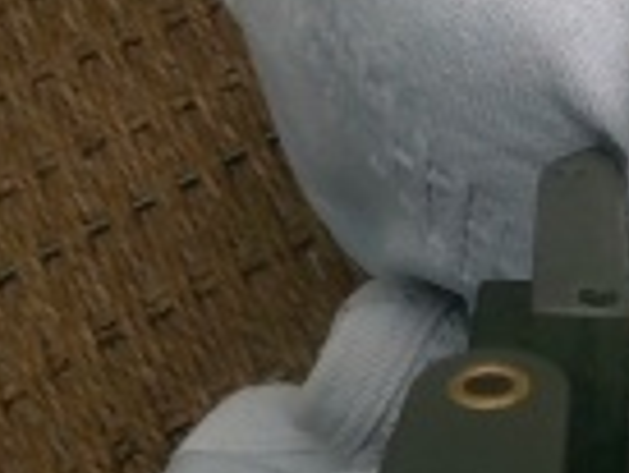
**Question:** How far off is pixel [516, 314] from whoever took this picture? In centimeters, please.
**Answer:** 8.1

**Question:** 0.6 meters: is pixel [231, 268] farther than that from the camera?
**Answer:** no

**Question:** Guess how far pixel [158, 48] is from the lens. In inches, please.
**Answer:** 11.0

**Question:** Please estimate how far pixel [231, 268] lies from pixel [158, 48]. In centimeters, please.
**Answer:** 6.6

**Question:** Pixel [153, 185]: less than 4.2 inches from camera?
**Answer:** no

